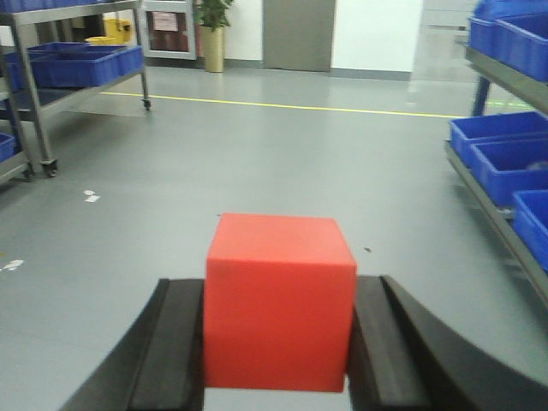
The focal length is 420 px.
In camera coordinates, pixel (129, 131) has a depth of 315 cm.
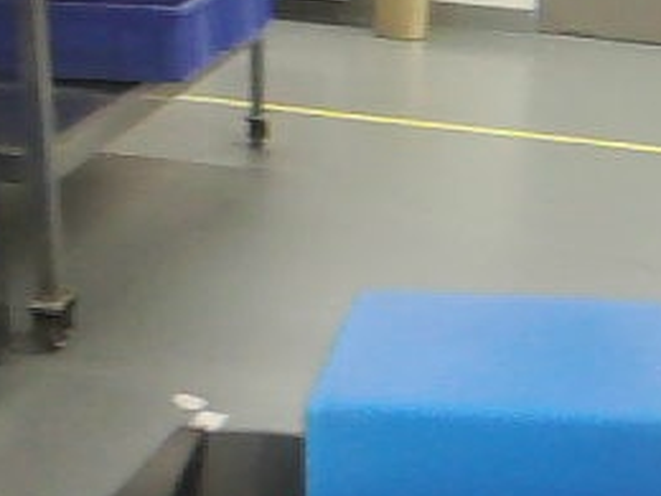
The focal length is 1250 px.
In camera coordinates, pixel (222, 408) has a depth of 222 cm.
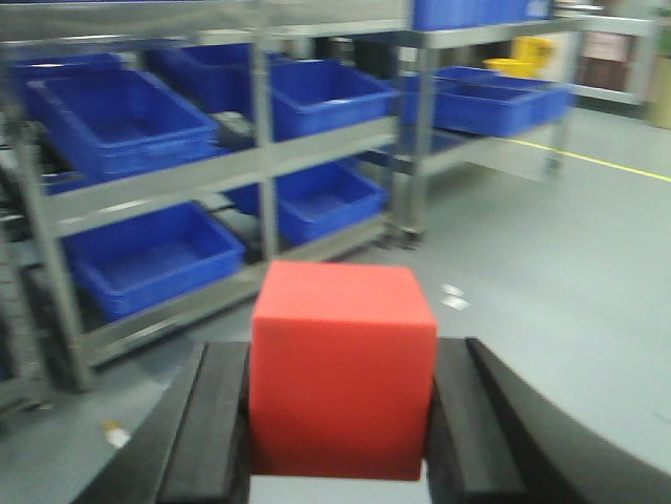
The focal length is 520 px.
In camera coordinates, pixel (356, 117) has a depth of 191 cm.
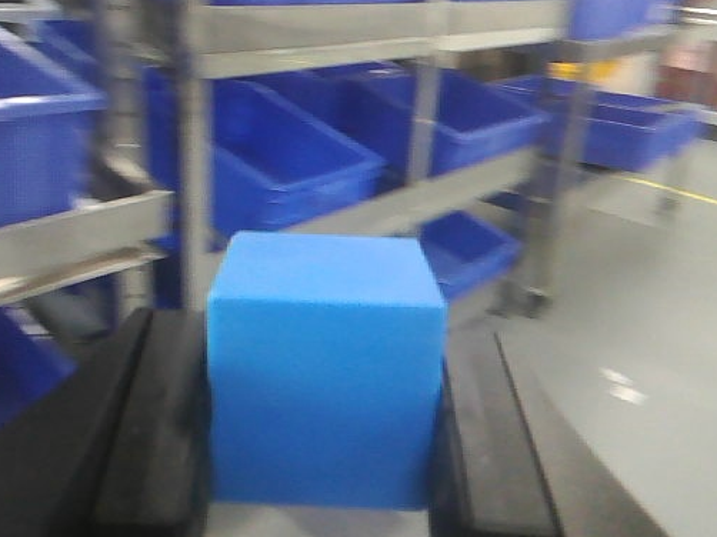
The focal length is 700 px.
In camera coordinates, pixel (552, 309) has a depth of 267 cm.
